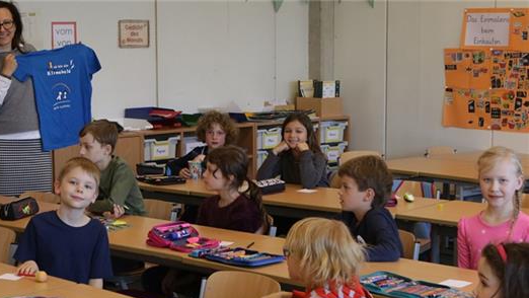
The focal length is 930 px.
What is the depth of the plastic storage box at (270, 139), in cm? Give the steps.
Edge pixels: (256, 138), (281, 138)
Real span ≈ 23.2 cm
Apparent span = 281 - 256 = 25 px
Distance = focal length × real span / apparent span = 930 × 23.2 / 25 = 863.0 cm
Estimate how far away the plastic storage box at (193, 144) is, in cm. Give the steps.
Edge pixels: (183, 144), (204, 144)
Real span ≈ 19.0 cm
Apparent span = 204 - 183 = 21 px
Distance = focal length × real span / apparent span = 930 × 19.0 / 21 = 841.4 cm
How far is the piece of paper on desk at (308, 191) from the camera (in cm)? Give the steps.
Edge pixels: (296, 190), (316, 191)
Real span ≈ 12.7 cm
Apparent span = √((316 - 296)² + (191 - 190)²) = 20 px
Distance = focal length × real span / apparent span = 930 × 12.7 / 20 = 590.5 cm
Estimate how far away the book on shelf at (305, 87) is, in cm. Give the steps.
Edge pixels: (306, 79), (306, 97)
Real span ≈ 18.5 cm
Apparent span = 97 - 79 = 18 px
Distance = focal length × real span / apparent span = 930 × 18.5 / 18 = 955.8 cm
